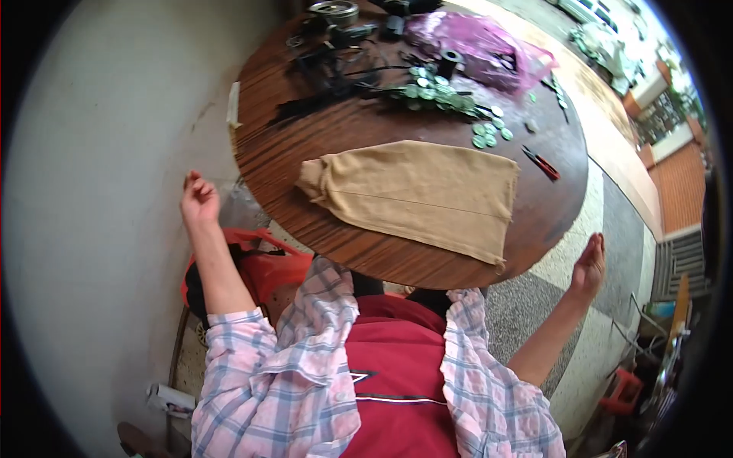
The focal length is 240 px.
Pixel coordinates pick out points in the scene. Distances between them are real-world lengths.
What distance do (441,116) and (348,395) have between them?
42.9 centimetres

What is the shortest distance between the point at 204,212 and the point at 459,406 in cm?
42.5

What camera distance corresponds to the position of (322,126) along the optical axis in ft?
1.230

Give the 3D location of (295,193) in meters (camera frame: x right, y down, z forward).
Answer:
(-0.102, -0.049, 0.353)

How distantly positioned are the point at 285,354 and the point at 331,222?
19.7cm

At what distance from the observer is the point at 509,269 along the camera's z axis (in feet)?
1.056

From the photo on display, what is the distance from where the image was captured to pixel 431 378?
0.688 ft

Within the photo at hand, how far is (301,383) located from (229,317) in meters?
0.154

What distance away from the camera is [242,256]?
56.8 cm

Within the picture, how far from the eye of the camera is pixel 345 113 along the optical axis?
37.8 centimetres

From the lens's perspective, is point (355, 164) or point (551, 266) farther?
point (551, 266)

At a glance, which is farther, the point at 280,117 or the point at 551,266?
the point at 551,266

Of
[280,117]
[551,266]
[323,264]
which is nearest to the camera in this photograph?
[280,117]

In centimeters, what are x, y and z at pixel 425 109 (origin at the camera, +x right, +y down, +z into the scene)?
(11.1, -20.0, 36.5)

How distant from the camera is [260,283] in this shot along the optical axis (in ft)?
1.985

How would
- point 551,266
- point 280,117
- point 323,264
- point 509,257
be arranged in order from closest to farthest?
point 509,257
point 280,117
point 323,264
point 551,266

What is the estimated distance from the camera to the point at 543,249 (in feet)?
1.065

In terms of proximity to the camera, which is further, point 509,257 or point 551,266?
point 551,266

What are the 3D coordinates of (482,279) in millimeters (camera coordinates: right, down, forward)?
(187, 86, 324)

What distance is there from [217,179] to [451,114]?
0.942 m

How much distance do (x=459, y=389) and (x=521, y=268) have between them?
0.764ft

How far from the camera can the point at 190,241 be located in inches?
11.76

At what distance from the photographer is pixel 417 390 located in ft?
0.639
